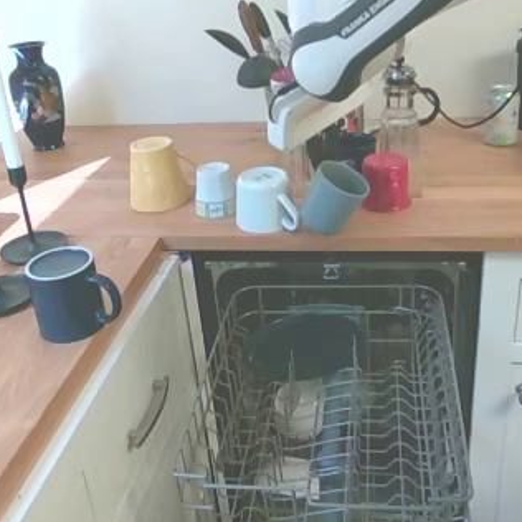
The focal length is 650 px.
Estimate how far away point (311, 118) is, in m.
0.958
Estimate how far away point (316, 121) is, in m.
0.970
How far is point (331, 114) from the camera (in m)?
0.988
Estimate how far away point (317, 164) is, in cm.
104.9
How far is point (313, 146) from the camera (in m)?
1.022
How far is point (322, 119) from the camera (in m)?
0.979
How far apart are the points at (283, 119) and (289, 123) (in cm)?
1.4
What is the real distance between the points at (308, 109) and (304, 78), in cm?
16.1
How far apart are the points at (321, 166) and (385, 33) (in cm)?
36.9
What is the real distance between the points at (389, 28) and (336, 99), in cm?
12.5
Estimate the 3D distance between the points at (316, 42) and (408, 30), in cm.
11.6
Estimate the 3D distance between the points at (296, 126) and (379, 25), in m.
0.268
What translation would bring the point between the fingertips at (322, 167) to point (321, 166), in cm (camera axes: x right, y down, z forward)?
-0.5, -0.1, -2.7
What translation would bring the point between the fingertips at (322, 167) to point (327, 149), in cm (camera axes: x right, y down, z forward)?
0.6, -2.8, -2.4
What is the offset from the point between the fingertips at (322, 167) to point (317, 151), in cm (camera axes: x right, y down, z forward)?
-1.2, -2.3, -5.2
